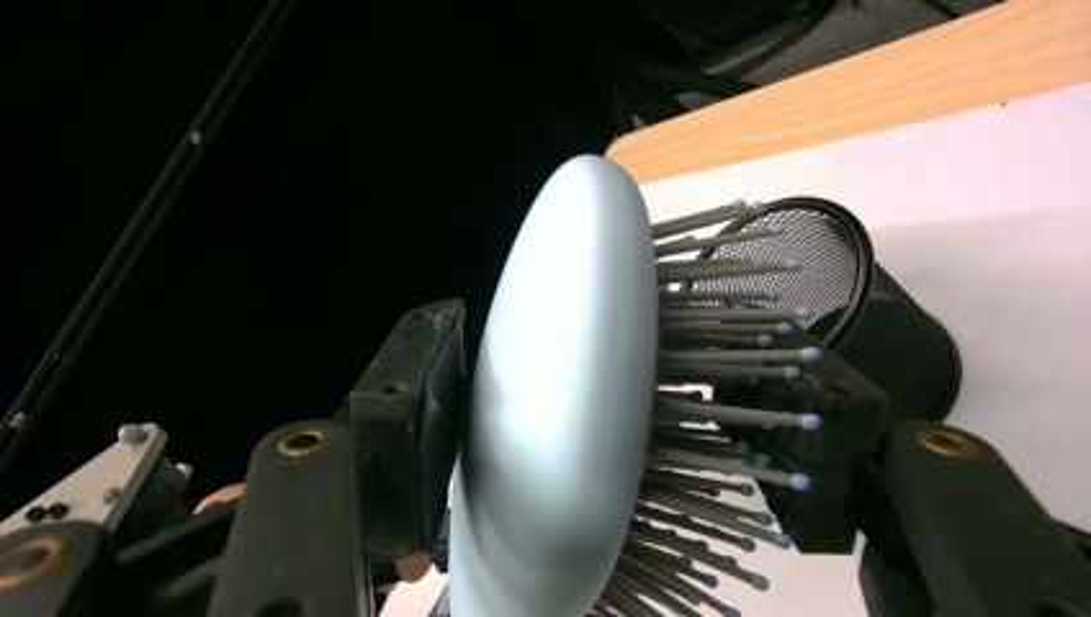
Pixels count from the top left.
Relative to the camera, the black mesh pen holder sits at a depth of 196 millimetres.
